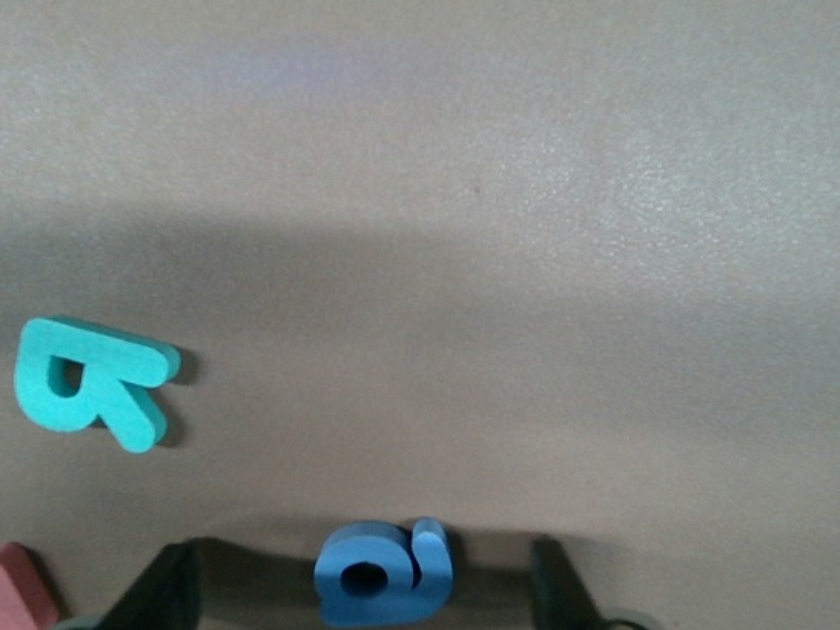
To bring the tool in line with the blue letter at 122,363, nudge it left.
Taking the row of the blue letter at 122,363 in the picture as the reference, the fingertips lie below it.
